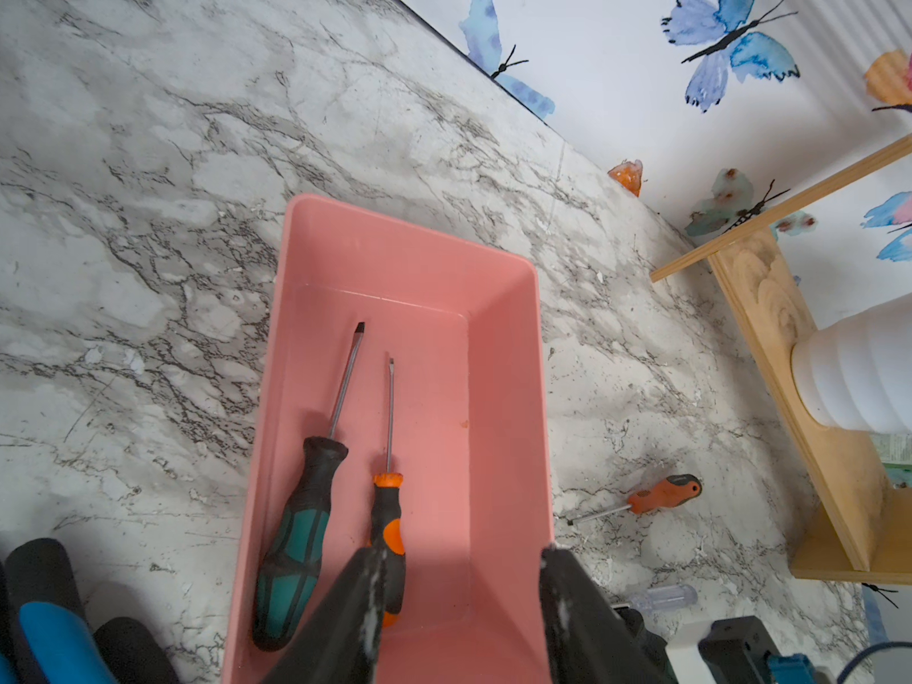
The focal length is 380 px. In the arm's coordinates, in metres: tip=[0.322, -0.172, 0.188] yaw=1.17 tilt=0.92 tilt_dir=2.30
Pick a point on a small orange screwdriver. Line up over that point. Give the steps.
Small orange screwdriver: at (662, 492)
Spot straight below the gripper: (333, 524)
Offset right in the image: about 0.298 m
Offset up in the image: about 0.014 m
Image right, in the arm's axes = (cos(yaw), sin(yaw)) = (cos(1.17), sin(1.17)) = (0.390, 0.921)
Image up, in the arm's axes = (-sin(yaw), cos(yaw)) = (-0.921, 0.390)
Move = offset right * image right + offset up * image up = 0.298 * (0.390, 0.921) + 0.014 * (-0.921, 0.390) = (0.103, 0.280) m
New position = tip + move = (0.322, -0.172) + (0.103, 0.280) = (0.425, 0.108) m
Distance to move = sqrt(0.103^2 + 0.280^2) = 0.298 m
Lined up before moving (within 0.02 m)? 0.298 >= 0.02, so no
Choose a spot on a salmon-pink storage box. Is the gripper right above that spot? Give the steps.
Salmon-pink storage box: at (507, 414)
Spot straight below the gripper: (333, 524)
Offset right in the image: about 0.101 m
Offset up in the image: about 0.061 m
Image right, in the arm's axes = (cos(yaw), sin(yaw)) = (cos(1.17), sin(1.17)) = (0.390, 0.921)
Image up, in the arm's axes = (-sin(yaw), cos(yaw)) = (-0.921, 0.390)
Move = offset right * image right + offset up * image up = 0.101 * (0.390, 0.921) + 0.061 * (-0.921, 0.390) = (-0.017, 0.117) m
New position = tip + move = (0.322, -0.172) + (-0.017, 0.117) = (0.305, -0.055) m
Distance to move = sqrt((-0.017)^2 + 0.117^2) = 0.118 m
Lined up (within 0.02 m)? 0.118 >= 0.02, so no
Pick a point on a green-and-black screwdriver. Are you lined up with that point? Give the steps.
Green-and-black screwdriver: at (295, 544)
Spot straight below the gripper: (333, 524)
Offset right in the image: about -0.020 m
Offset up in the image: about -0.009 m
Image right, in the arm's axes = (cos(yaw), sin(yaw)) = (cos(1.17), sin(1.17)) = (0.390, 0.921)
Image up, in the arm's axes = (-sin(yaw), cos(yaw)) = (-0.921, 0.390)
Move = offset right * image right + offset up * image up = -0.020 * (0.390, 0.921) + (-0.009) * (-0.921, 0.390) = (0.000, -0.022) m
New position = tip + move = (0.322, -0.172) + (0.000, -0.022) = (0.322, -0.194) m
Distance to move = sqrt(0.000^2 + (-0.022)^2) = 0.022 m
Lined up (within 0.02 m)? 0.022 >= 0.02, so no
